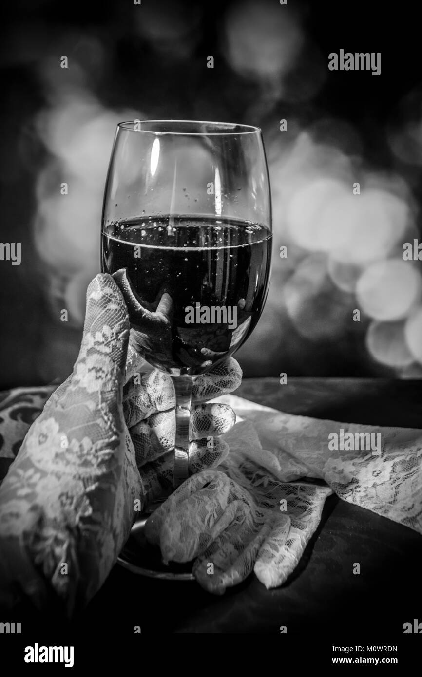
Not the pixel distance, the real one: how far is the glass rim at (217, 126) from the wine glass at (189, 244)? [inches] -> 2.8 inches
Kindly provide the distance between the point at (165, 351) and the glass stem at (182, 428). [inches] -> 1.9 inches
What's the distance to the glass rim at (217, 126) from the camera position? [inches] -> 20.3 inches
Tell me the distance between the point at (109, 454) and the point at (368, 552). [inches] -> 5.3 inches
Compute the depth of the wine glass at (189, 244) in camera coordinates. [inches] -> 18.8 inches
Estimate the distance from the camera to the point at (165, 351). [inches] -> 19.6 inches
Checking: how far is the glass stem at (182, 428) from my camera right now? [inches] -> 20.7 inches
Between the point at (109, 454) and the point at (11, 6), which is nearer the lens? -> The point at (109, 454)
